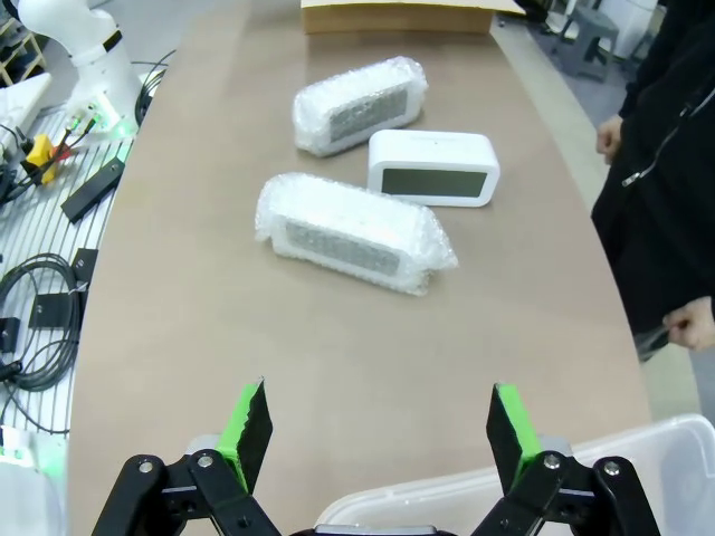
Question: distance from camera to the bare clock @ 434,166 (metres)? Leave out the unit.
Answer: 0.387

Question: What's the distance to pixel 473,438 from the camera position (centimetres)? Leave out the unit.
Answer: 32.6

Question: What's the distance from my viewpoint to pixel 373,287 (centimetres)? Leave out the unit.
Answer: 39.5

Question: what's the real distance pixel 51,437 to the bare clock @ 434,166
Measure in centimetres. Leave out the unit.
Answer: 62.2

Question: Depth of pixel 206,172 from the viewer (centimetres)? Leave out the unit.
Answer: 46.9

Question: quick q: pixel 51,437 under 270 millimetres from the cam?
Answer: No.

